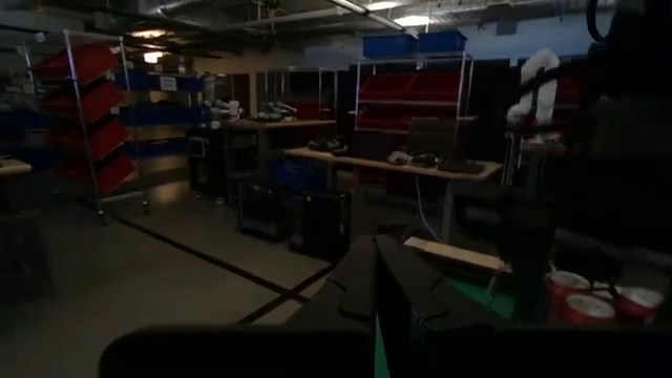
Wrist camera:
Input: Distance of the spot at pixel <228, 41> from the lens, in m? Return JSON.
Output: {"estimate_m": 5.307}
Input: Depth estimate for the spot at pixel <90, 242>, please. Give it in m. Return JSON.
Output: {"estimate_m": 2.923}
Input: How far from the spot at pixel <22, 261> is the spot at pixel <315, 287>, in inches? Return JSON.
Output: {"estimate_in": 74.8}
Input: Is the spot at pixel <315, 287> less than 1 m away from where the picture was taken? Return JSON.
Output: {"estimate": false}
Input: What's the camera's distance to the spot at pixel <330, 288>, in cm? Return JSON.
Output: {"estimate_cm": 7.0}
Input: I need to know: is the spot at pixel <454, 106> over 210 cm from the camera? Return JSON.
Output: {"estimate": true}
